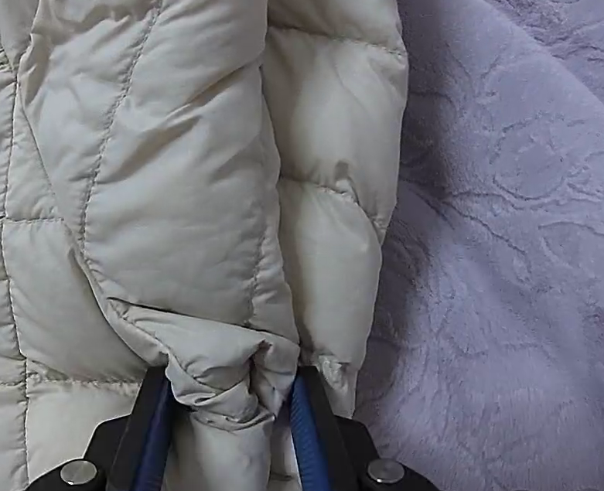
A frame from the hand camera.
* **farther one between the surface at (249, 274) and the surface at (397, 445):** The surface at (397, 445)
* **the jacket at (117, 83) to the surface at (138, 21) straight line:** 14 millimetres
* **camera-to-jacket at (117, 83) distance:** 89 millimetres
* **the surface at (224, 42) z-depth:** 89 millimetres
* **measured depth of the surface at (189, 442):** 100 millimetres
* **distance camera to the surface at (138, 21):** 86 millimetres
